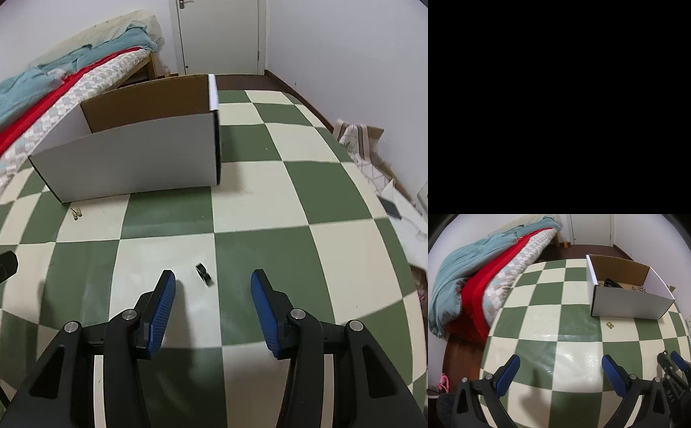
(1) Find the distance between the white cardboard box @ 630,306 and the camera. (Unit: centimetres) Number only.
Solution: 14.3
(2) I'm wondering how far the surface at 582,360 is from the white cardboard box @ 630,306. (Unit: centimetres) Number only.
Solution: 12.4
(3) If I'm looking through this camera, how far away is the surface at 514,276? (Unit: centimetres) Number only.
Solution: 34.8
